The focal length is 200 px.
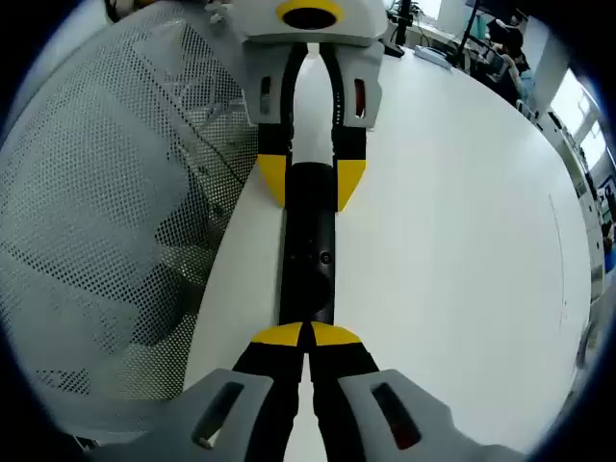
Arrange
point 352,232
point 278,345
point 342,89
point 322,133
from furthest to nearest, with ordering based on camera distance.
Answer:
point 322,133 > point 352,232 > point 342,89 > point 278,345

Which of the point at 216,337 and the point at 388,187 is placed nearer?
the point at 216,337

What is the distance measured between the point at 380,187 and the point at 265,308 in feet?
0.47

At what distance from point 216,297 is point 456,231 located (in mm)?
224

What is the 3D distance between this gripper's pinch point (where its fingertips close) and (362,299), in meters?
0.03

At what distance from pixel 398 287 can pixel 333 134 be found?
12.4cm

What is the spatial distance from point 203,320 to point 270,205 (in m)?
0.11

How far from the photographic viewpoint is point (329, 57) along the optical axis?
0.09 metres

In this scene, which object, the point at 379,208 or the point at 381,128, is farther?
the point at 381,128

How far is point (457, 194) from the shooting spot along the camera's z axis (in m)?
0.17

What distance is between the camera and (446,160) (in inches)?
7.51

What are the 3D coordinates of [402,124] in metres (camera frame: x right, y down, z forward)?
(0.124, -0.136, 0.212)

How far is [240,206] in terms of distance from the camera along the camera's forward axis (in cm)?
17.2

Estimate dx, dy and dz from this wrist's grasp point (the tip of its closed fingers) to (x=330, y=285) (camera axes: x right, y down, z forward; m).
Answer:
(0.005, -0.018, 0.007)

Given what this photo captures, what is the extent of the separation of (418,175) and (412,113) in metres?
0.12

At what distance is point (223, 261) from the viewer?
0.507 feet

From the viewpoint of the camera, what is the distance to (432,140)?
0.20m

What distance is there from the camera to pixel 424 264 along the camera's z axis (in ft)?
0.49

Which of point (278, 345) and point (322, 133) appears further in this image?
point (322, 133)

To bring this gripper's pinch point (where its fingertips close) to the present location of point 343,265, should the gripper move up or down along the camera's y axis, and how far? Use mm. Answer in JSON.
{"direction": "up", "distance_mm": 30}

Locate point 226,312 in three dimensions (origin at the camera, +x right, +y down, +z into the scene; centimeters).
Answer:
(-6.1, 6.3, 13.9)

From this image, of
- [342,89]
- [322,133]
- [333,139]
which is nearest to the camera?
[342,89]

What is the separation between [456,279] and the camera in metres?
0.14

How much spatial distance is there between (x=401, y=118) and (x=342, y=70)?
6.52 inches

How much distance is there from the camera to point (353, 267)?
15.1cm

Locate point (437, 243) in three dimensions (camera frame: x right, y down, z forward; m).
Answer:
(0.118, 0.011, 0.155)

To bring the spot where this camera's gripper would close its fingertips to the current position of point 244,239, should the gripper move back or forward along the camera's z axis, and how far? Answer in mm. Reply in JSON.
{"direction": "forward", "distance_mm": 33}
